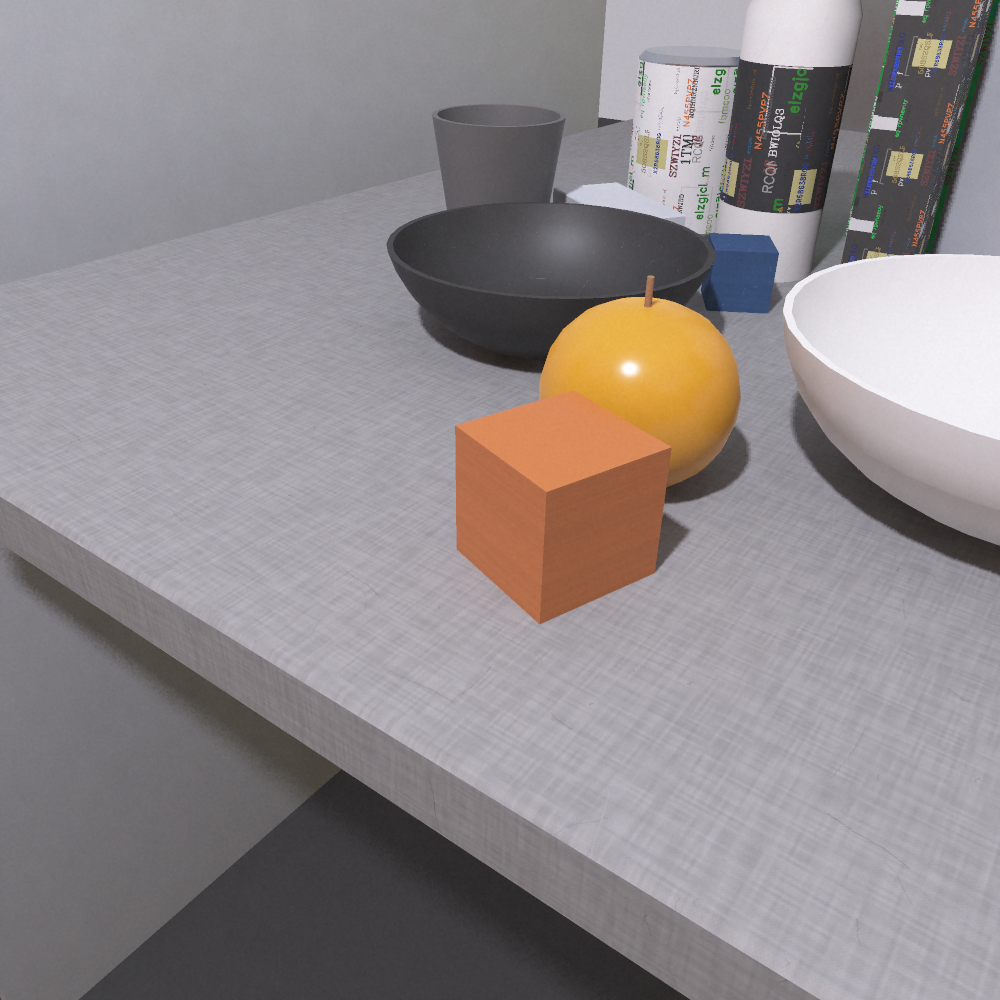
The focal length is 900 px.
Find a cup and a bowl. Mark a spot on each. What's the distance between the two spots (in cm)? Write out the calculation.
Cup: at (497, 153), depth ≈ 50.3 cm
Bowl: at (540, 267), depth ≈ 49.5 cm
Gap across the image ≈ 7.0 cm
Depth gap = 50.3 - 49.5 = 0.8 cm
Straight-line distance = sqrt(gap across the image^2 + depth gap^2) = sqrt(7.0^2 + 0.8^2) = 7.0 cm
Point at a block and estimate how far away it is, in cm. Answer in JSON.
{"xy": [559, 501], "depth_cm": 24.4}
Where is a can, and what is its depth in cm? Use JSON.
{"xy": [683, 129], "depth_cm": 56.1}
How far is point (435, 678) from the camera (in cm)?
24.4
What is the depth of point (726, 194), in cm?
52.4
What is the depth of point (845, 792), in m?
0.213
